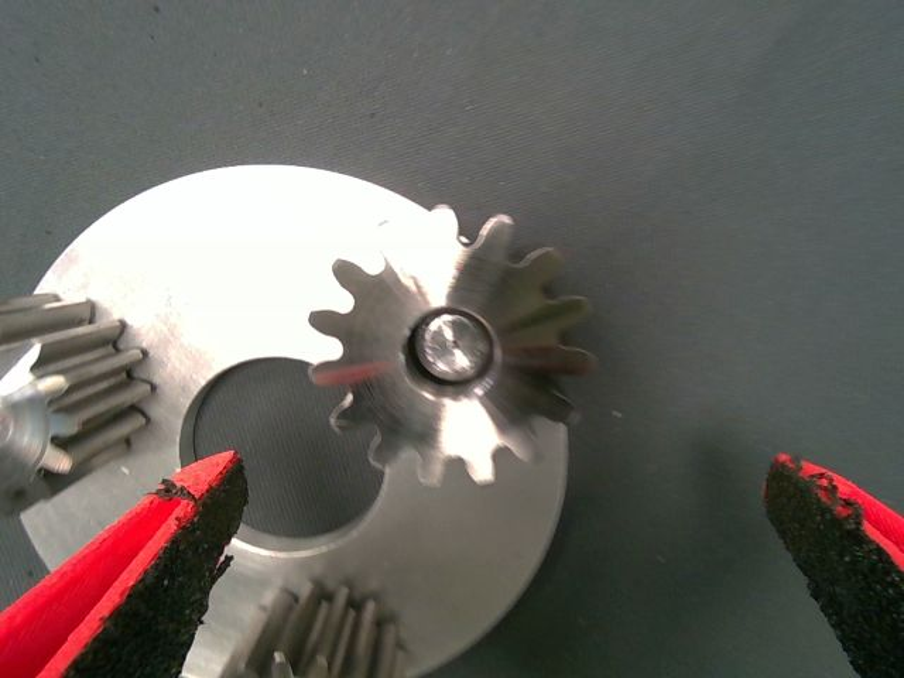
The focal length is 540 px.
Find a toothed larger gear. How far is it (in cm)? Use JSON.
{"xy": [449, 335], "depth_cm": 9.4}
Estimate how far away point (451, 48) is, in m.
0.122
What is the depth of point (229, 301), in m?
0.123
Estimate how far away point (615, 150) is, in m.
0.127
